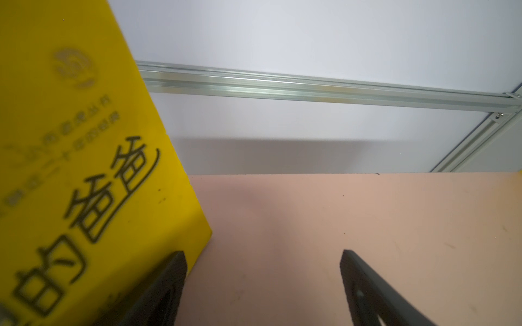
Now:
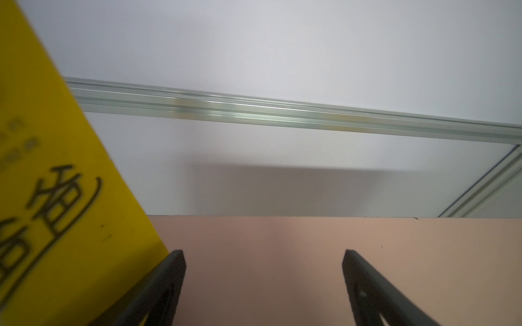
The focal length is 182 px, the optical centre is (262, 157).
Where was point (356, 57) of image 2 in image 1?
[342, 29]
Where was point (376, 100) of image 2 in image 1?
[361, 72]
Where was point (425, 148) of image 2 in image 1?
[406, 117]
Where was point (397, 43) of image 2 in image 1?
[381, 15]
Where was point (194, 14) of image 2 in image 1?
out of view
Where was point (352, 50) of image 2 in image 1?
[338, 22]
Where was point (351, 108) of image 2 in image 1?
[337, 80]
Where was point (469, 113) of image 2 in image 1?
[446, 83]
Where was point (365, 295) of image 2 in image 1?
on the gripper
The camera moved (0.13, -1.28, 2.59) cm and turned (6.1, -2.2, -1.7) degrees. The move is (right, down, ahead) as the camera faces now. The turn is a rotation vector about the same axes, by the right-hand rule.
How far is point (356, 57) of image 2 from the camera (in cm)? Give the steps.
In image 1: (342, 29)
Lens distortion: small, but non-square pixels can throw off triangulation
Depth ~ 26.7 cm
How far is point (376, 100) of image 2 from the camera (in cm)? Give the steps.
In image 1: (361, 72)
Lens distortion: small, but non-square pixels can throw off triangulation
Depth ~ 31.2 cm
